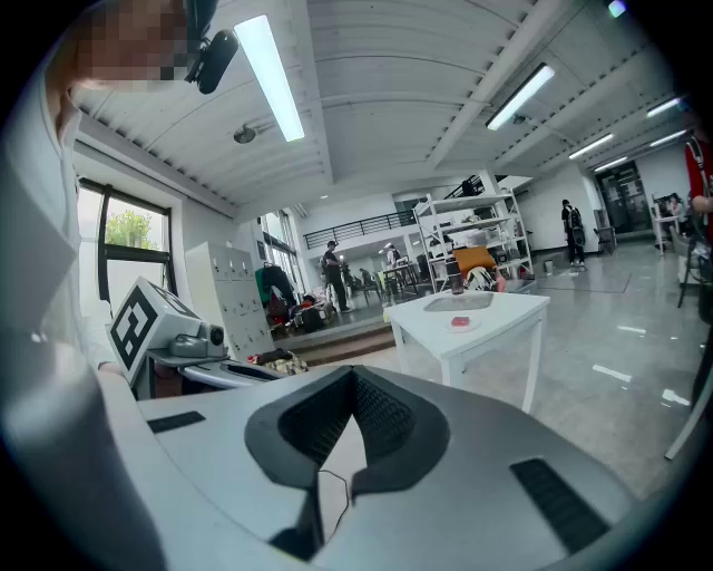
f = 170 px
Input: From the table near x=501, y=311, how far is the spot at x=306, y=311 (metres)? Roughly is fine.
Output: approx. 2.9 m
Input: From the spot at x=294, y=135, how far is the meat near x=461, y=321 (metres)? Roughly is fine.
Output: approx. 2.0 m
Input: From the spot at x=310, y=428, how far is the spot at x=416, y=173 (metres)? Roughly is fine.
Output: approx. 3.6 m
